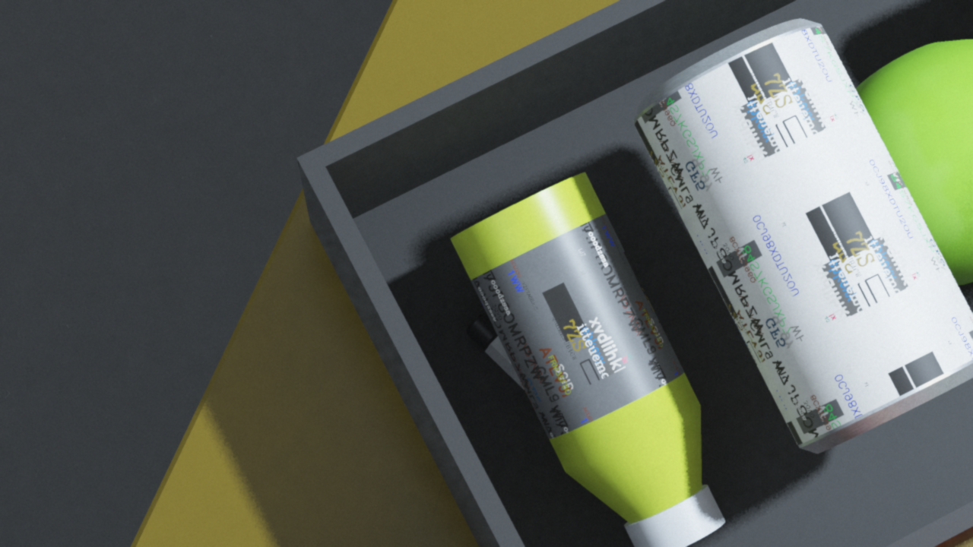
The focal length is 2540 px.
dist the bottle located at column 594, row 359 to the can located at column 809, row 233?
It's about 8.4cm.
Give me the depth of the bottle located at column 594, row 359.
Depth: 79.7cm.
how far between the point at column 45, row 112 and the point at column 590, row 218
They're about 87.0cm apart.
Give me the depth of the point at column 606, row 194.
The point at column 606, row 194 sits about 87.6cm away.
